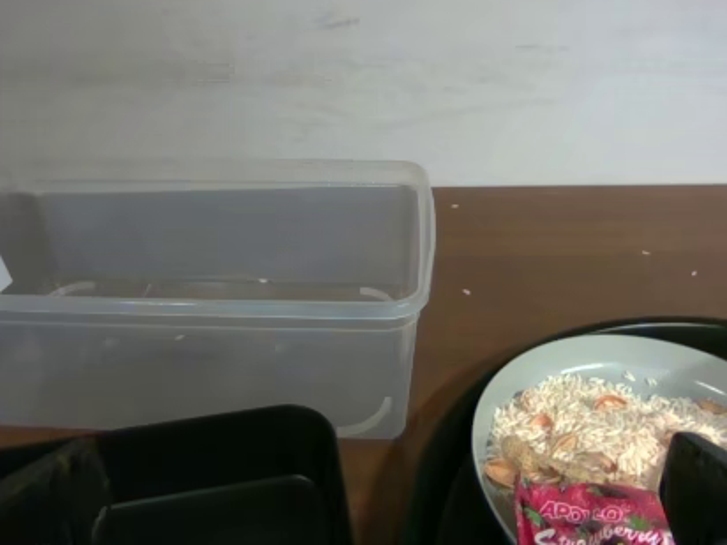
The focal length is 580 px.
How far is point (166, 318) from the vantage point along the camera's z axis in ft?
0.878

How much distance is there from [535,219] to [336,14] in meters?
0.271

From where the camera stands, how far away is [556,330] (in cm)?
40.0

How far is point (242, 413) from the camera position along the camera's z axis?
278 mm

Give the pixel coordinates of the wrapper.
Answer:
(590, 530)

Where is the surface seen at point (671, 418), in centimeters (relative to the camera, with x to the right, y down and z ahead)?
(16.6, 7.9, 30.0)

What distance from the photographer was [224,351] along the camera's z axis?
0.926 ft

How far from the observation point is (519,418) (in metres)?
0.309

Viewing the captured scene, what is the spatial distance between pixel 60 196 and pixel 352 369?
0.297 metres

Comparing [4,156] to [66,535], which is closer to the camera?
[66,535]

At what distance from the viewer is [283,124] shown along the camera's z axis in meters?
0.592

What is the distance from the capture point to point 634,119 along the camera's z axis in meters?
0.575

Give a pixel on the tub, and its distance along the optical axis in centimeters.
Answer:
[159,327], 27.3 centimeters

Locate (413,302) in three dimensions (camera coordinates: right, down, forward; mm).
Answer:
(23, 14, 262)

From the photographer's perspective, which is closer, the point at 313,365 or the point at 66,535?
the point at 66,535

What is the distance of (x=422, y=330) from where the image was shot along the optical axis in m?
0.404

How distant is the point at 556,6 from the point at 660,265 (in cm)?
26.1

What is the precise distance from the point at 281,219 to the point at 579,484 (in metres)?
0.278

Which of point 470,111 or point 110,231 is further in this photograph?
point 470,111
